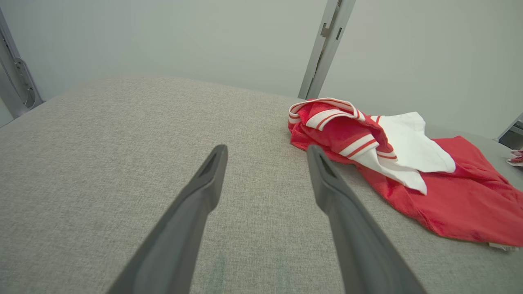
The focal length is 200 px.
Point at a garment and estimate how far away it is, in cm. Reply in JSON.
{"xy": [329, 125], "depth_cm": 23.7}
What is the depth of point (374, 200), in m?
0.227
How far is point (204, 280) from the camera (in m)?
0.145
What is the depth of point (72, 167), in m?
0.194
